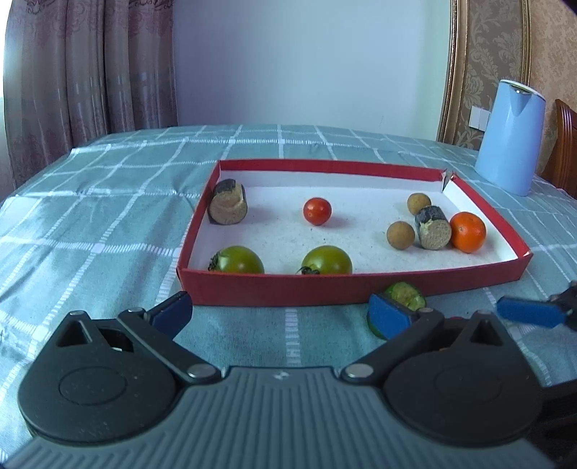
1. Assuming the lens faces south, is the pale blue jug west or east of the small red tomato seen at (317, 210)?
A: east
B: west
B
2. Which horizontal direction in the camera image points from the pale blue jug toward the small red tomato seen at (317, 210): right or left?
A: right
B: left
B
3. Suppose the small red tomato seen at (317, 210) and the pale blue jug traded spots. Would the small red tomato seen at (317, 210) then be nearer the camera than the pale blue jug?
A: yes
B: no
B
